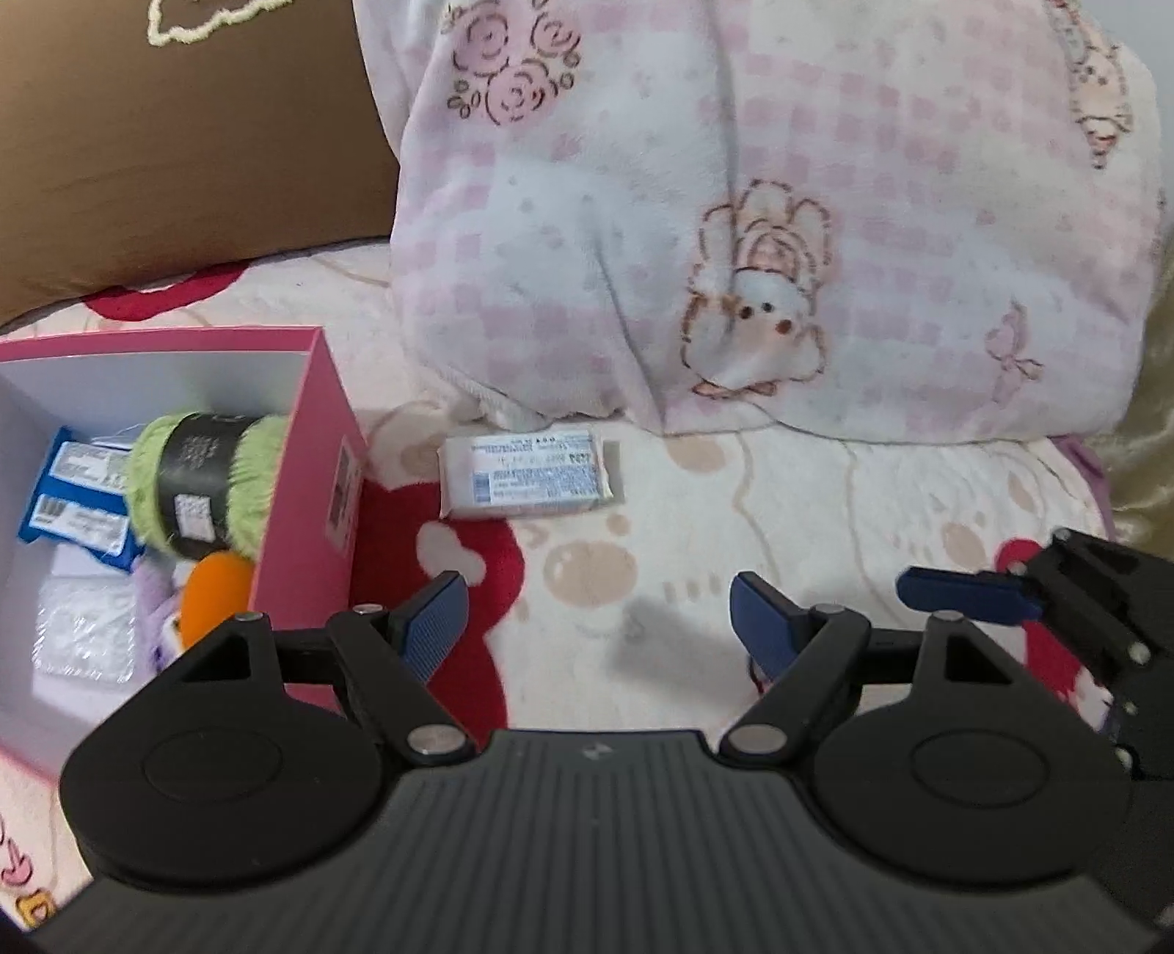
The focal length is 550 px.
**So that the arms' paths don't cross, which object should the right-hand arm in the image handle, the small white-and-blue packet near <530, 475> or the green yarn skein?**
the small white-and-blue packet

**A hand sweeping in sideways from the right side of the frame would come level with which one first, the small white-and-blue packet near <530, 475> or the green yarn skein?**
the small white-and-blue packet

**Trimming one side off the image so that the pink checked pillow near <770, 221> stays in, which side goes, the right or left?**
left

